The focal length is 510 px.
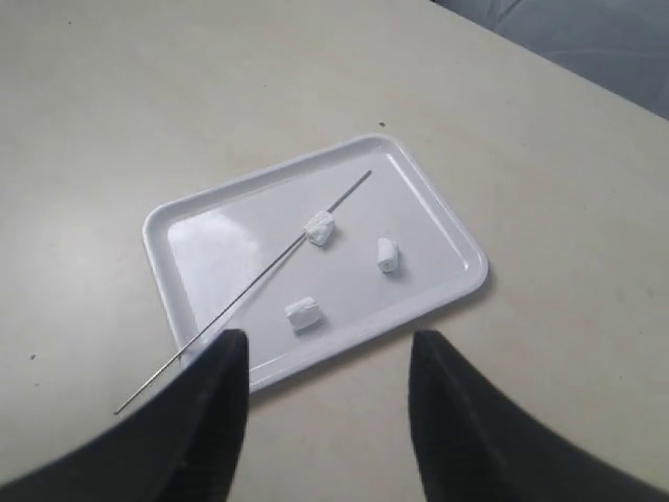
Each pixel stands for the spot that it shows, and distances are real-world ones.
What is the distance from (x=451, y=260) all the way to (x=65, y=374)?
1.074ft

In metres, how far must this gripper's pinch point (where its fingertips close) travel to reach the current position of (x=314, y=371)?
0.29

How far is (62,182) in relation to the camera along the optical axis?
519 millimetres

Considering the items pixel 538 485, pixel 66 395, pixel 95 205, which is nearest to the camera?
pixel 538 485

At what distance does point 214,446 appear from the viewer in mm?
90

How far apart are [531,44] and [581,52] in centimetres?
8.1

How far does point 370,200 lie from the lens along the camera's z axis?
0.50 metres

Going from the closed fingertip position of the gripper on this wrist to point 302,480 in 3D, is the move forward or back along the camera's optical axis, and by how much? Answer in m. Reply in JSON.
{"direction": "forward", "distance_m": 0.237}

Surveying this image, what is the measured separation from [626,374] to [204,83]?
0.51 m

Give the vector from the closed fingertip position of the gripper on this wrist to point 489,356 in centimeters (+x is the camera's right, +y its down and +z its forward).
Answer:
(12.4, 6.8, 28.7)

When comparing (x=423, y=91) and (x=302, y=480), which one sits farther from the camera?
(x=423, y=91)

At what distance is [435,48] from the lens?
2.094ft

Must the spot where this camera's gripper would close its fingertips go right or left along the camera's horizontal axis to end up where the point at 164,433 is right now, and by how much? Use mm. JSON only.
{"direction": "left", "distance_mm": 24}

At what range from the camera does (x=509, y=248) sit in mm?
465

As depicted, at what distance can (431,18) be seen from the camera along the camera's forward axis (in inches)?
26.59

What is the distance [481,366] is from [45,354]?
0.34 metres

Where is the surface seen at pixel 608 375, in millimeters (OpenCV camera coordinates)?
(210, 112, 396)

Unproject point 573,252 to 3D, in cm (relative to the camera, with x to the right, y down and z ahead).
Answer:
(21.4, 2.1, 46.1)

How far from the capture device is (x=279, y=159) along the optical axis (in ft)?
1.75

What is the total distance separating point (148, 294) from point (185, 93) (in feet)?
0.86

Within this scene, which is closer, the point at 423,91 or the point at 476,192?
the point at 476,192

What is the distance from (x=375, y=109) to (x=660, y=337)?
34.6cm

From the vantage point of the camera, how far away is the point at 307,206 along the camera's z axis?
0.49 m

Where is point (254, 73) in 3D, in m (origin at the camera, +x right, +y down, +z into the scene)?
(-0.093, -0.185, 0.615)

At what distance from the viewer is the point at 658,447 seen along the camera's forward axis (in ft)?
1.20

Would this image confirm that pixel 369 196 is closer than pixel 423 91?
Yes

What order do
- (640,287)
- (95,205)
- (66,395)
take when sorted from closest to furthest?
(66,395) → (640,287) → (95,205)
